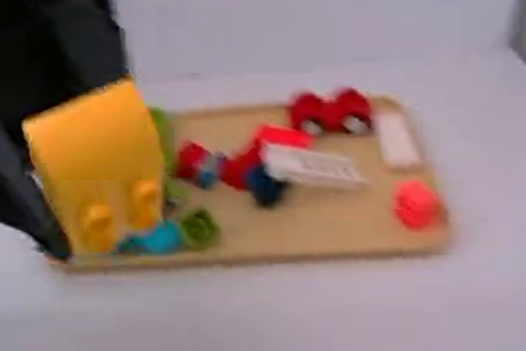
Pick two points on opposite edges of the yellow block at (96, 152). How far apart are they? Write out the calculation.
Real size ≈ 4.1 cm
Endpoints: (76, 99), (127, 233)
Size in pixels = √((127 − 76)² + (233 − 99)²) = 143 px
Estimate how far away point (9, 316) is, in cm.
48.1
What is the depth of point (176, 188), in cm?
58.0
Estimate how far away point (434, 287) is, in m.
0.446
